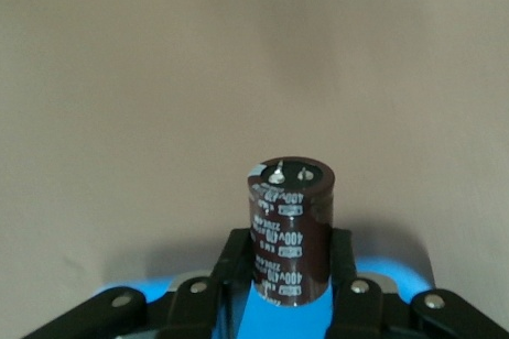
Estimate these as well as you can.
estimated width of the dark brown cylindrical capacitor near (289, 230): 27 mm
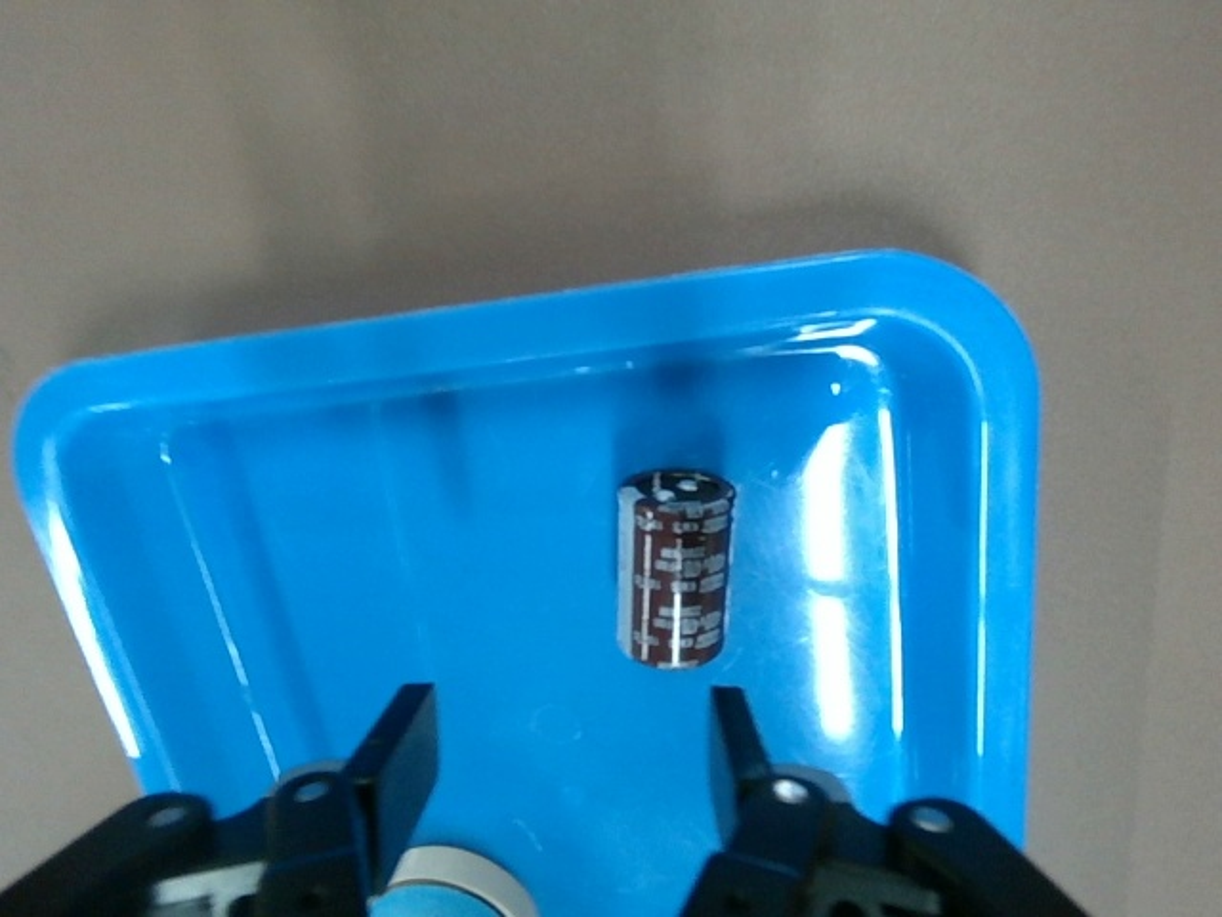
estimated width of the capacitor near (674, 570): 28 mm
